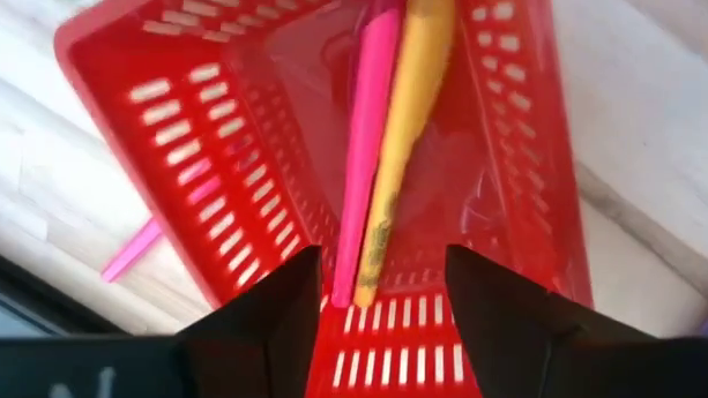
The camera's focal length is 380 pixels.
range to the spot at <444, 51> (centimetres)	11.5
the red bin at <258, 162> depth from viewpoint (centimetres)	14.7
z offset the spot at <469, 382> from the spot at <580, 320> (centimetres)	7.2
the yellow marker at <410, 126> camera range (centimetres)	12.6
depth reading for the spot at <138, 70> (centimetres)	10.6
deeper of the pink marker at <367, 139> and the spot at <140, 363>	pink marker at <367, 139>
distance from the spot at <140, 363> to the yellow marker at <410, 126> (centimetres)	10.7
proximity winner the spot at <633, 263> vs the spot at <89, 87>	spot at <89, 87>
